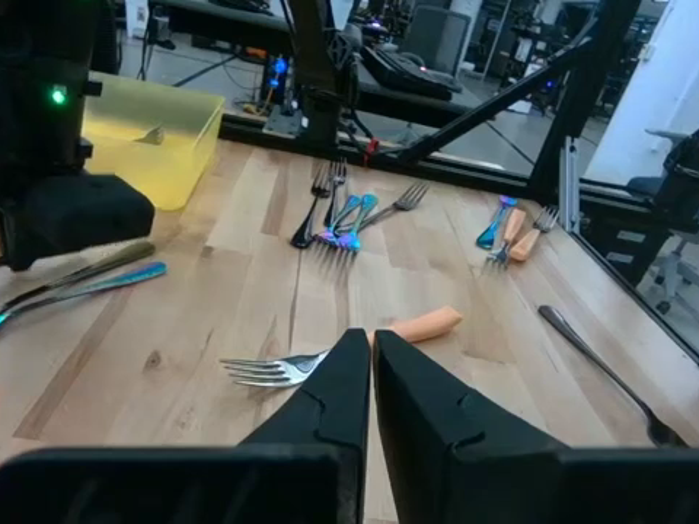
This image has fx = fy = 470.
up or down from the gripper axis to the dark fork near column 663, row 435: down
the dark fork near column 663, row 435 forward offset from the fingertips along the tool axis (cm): 17.0
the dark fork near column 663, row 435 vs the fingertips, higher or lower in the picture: lower
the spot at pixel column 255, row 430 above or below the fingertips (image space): below
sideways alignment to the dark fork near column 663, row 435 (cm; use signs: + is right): +22.2
